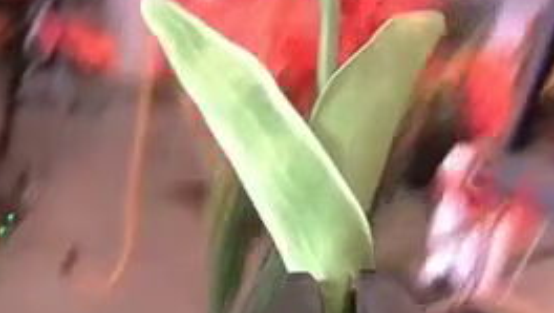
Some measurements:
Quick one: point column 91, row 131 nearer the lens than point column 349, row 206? No.
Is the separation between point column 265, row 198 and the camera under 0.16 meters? Yes.
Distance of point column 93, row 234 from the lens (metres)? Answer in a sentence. Its depth is about 2.90 meters.
